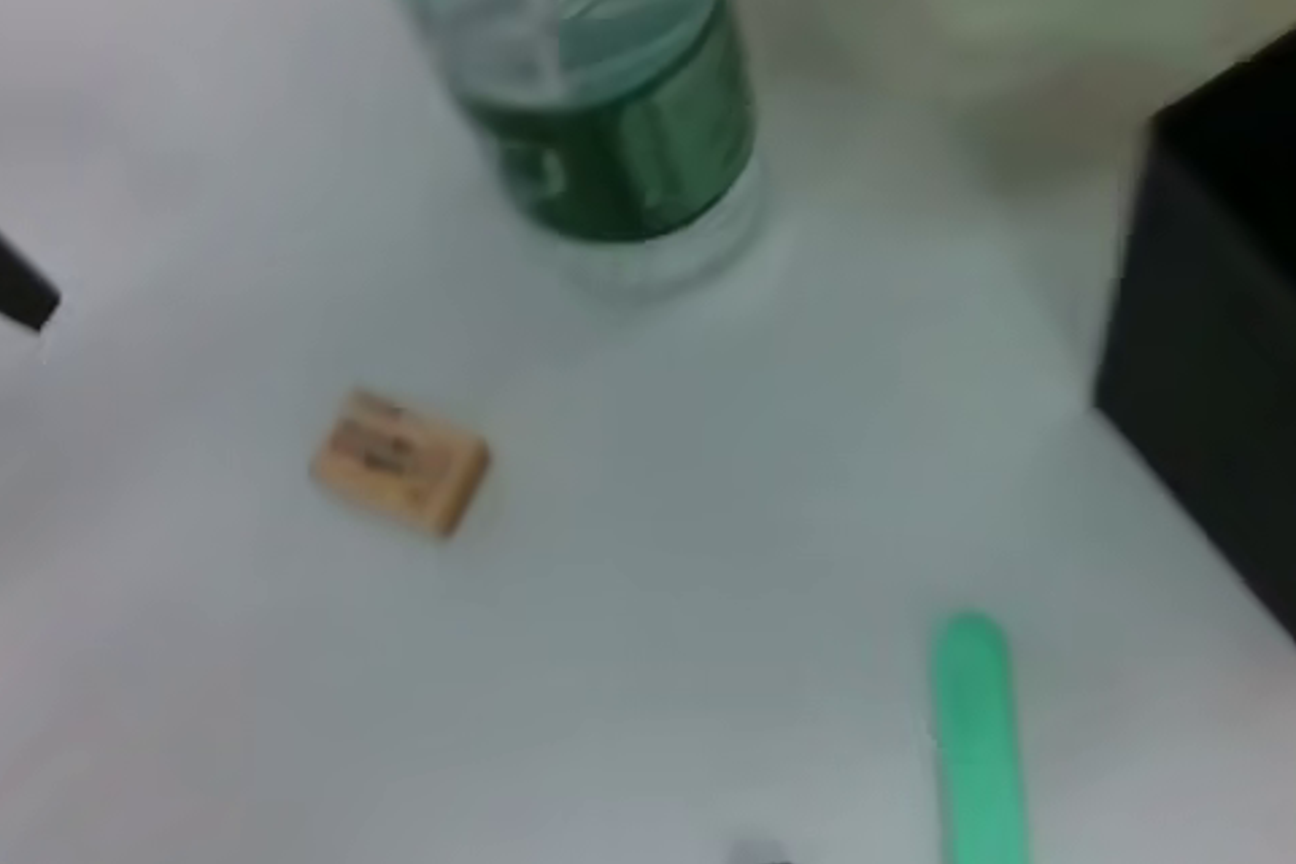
- the eraser at (392,463) breadth: 23 millimeters
- the eraser at (392,463) overall length: 33 millimeters
